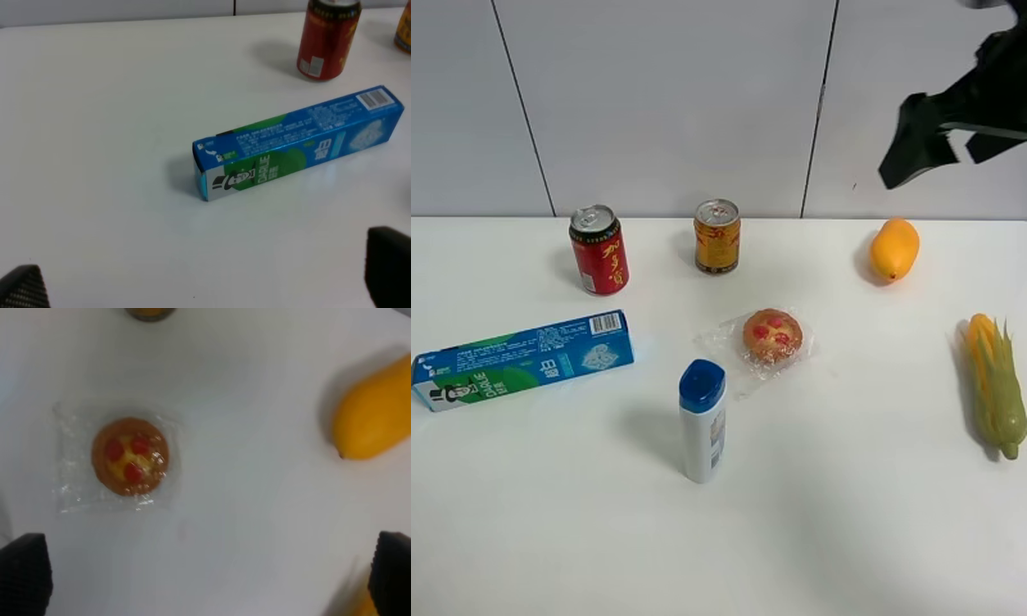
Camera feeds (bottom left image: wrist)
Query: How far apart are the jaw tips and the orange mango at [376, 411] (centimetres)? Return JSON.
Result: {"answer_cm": 25.4}
